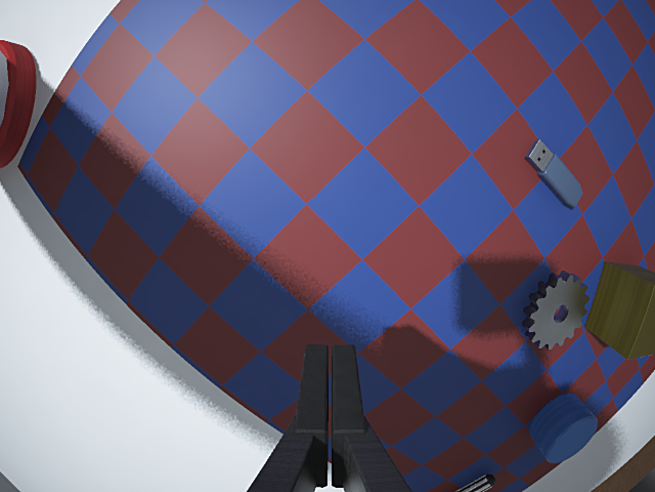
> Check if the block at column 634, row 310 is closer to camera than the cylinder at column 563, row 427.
yes
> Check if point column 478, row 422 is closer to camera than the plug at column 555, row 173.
no
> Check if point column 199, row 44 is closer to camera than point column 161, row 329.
yes
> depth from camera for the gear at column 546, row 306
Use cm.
The estimated depth of the gear at column 546, row 306 from the camera is 15.1 cm.
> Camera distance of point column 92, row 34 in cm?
Point column 92, row 34 sits 12.3 cm from the camera.
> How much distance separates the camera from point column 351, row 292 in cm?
The depth of point column 351, row 292 is 15.8 cm.
